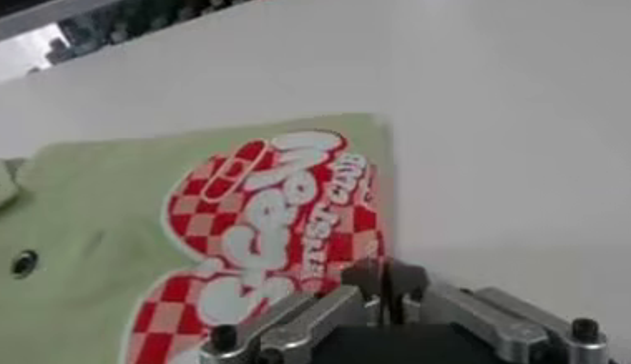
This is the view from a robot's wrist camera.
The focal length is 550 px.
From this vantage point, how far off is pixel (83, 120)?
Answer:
About 46.3 cm
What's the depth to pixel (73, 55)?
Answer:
About 133.9 cm
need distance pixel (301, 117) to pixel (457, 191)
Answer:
About 12.5 cm
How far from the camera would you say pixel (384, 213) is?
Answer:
About 26.5 cm
